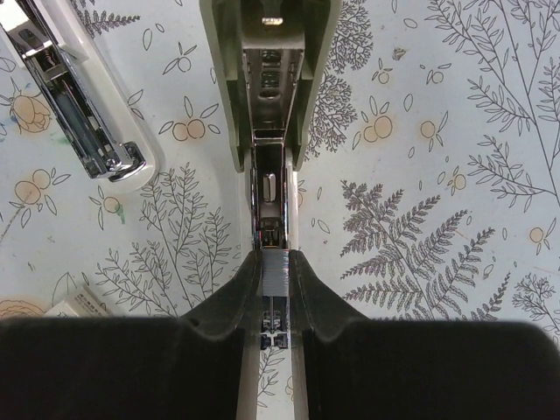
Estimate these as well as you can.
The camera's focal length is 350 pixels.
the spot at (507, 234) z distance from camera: 19 cm
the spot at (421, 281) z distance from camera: 19 cm
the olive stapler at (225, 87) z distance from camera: 9 cm
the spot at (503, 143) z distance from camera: 18 cm
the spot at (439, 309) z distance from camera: 19 cm
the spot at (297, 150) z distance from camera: 14 cm
